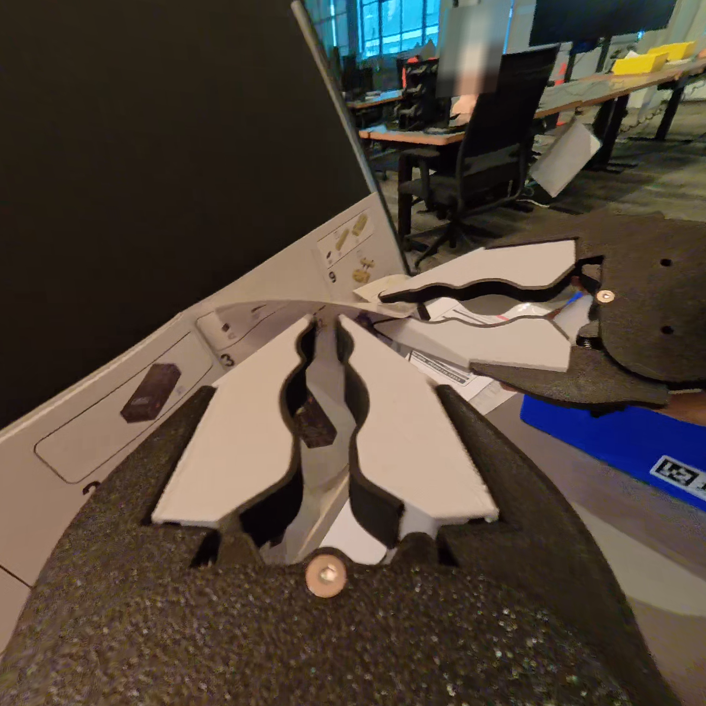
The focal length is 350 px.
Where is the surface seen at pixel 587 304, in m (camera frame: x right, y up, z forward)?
(0.110, 0.023, 0.175)

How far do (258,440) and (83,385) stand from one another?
9.3cm

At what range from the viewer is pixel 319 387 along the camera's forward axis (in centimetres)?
20.0

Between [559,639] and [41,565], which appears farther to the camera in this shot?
[41,565]

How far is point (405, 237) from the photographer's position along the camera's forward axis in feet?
7.836

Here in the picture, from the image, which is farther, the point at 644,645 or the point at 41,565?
the point at 41,565

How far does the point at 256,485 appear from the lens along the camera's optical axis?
0.068 m

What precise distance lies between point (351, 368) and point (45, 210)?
4.85 inches

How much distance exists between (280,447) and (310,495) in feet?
0.413

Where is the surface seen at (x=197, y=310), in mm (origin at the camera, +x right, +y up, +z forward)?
(-72, 20, 153)

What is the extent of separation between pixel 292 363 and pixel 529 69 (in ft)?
6.733

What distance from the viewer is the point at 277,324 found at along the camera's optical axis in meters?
0.167

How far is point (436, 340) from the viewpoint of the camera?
19.0cm

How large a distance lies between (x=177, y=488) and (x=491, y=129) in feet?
6.787

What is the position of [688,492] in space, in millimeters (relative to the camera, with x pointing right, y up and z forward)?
(287, -120, 324)

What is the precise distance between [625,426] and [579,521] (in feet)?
1.071

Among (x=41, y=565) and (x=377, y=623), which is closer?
(x=377, y=623)

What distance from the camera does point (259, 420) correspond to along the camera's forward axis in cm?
8.3

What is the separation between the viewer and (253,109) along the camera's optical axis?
7.43 inches

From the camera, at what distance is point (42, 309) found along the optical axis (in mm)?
118

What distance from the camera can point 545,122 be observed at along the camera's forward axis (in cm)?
229.4
